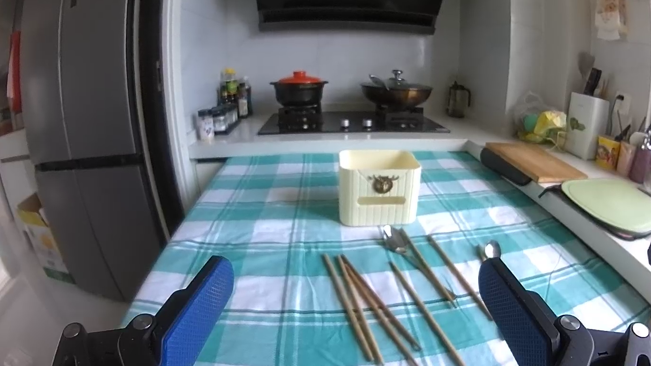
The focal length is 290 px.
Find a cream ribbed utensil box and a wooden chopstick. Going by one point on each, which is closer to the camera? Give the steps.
Cream ribbed utensil box: at (379, 183), depth ≈ 56.9 cm
Wooden chopstick: at (457, 361), depth ≈ 29.5 cm
Depths: 29.5 < 56.9
Answer: wooden chopstick
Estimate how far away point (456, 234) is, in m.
0.575
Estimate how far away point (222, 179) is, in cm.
81.0
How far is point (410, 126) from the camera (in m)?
1.204
